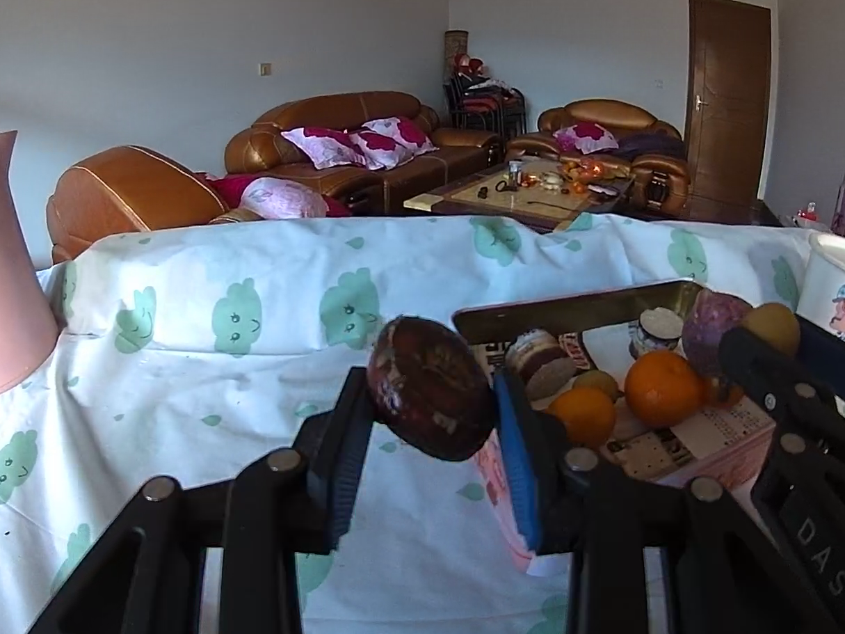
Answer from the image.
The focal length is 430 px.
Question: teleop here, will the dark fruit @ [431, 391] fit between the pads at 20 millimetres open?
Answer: no

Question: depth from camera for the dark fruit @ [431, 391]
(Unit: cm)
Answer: approximately 10 centimetres

